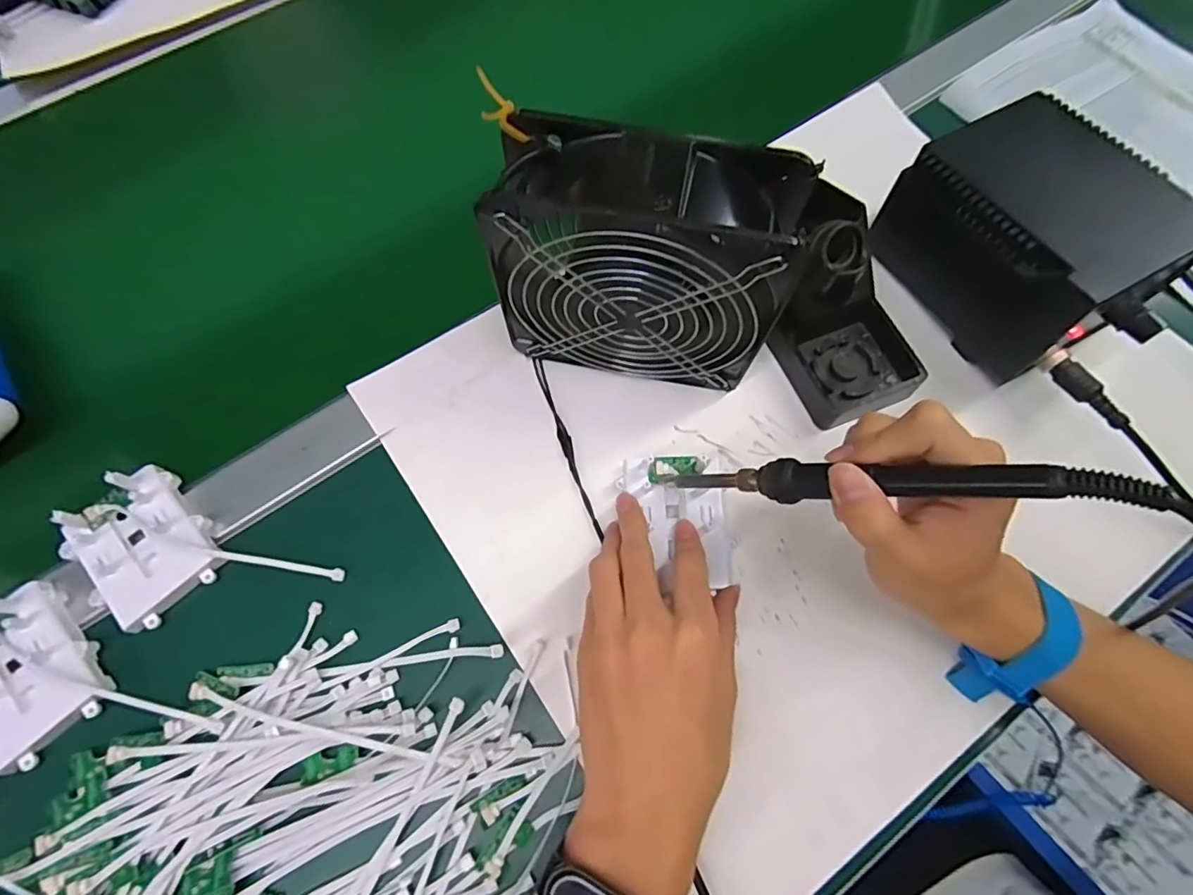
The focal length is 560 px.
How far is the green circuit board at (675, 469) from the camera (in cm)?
34.5
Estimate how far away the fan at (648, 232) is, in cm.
31.7
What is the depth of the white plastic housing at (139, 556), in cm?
33.1
